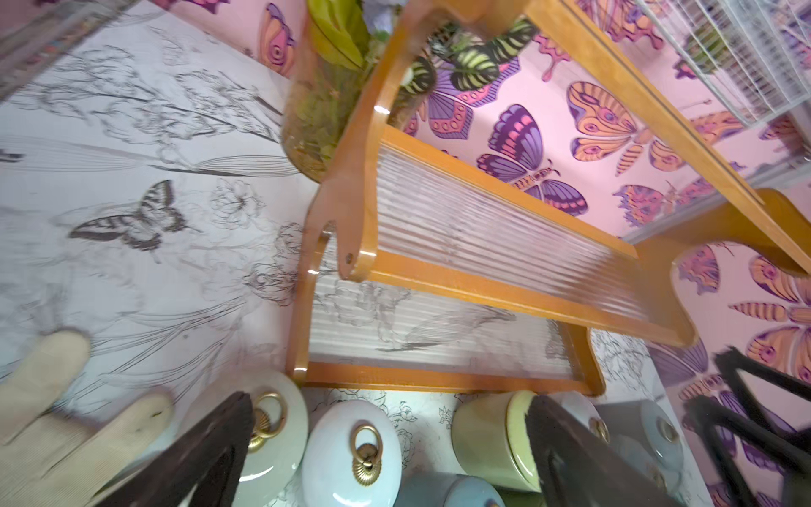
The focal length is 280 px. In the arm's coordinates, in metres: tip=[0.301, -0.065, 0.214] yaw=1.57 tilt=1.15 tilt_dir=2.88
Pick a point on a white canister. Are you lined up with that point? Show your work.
White canister: pixel (351, 452)
Going straight down, the gripper lands at: (297, 434)
Offset right in the picture ≈ 0.035 m
Offset up in the picture ≈ -0.009 m
Picture right, in the arm's axes = (cos(yaw), sin(yaw)) = (cos(1.57), sin(1.57)) = (0.001, 1.000)
Picture up, in the arm's axes = (-sin(yaw), cos(yaw)) = (-1.000, 0.001)
Move = offset right * picture right + offset up * picture up = 0.035 * (0.001, 1.000) + (-0.009) * (-1.000, 0.001) = (0.009, 0.035) m
Goal = tip + move = (0.301, -0.065) + (0.009, 0.035) = (0.310, -0.030) m
Length of the move = sqrt(0.009^2 + 0.035^2) = 0.036 m
Lined up (within 0.02 m)? 0.036 >= 0.02, so no
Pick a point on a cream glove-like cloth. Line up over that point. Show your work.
Cream glove-like cloth: pixel (63, 425)
Going straight down, the gripper lands at: (297, 434)
Offset right in the picture ≈ -0.132 m
Offset up in the picture ≈ 0.005 m
Picture right, in the arm's axes = (cos(yaw), sin(yaw)) = (cos(1.57), sin(1.57)) = (0.001, 1.000)
Picture up, in the arm's axes = (-sin(yaw), cos(yaw)) = (-1.000, 0.001)
Move = offset right * picture right + offset up * picture up = -0.132 * (0.001, 1.000) + 0.005 * (-1.000, 0.001) = (-0.005, -0.132) m
Goal = tip + move = (0.301, -0.065) + (-0.005, -0.132) = (0.296, -0.197) m
Length of the move = sqrt((-0.005)^2 + (-0.132)^2) = 0.132 m
Lined up before the move (within 0.02 m)? 0.132 >= 0.02, so no
